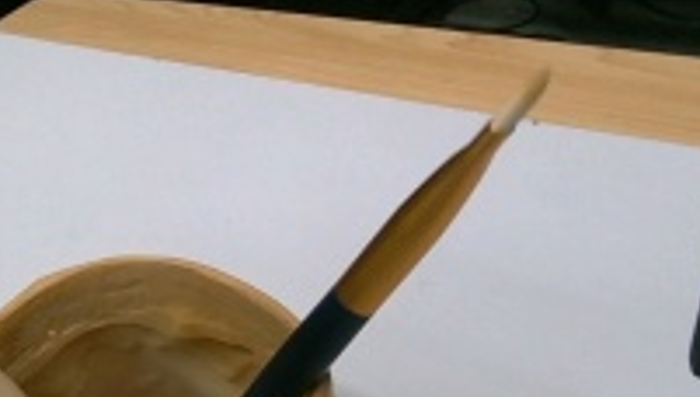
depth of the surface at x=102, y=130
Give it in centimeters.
34.8 cm
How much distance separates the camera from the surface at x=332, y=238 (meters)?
0.271 m
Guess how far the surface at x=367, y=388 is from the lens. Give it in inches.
8.6 in
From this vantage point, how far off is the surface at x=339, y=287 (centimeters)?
11.8 cm
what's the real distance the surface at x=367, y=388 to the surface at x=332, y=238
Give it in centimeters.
6.7 cm
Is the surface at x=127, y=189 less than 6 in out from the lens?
no
